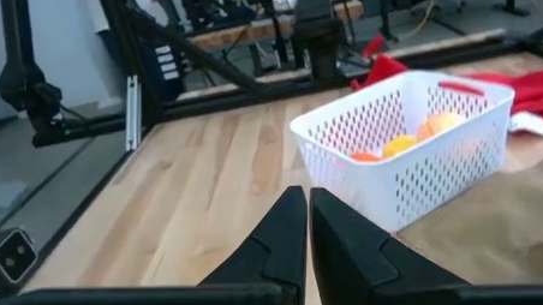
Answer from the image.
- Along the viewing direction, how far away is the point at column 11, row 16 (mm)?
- 728 mm
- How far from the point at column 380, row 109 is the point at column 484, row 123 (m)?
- 0.145 m
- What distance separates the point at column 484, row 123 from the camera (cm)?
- 35.2 cm
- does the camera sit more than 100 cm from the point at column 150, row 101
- no
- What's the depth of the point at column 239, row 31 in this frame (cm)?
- 167.4 cm
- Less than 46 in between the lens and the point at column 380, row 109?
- yes
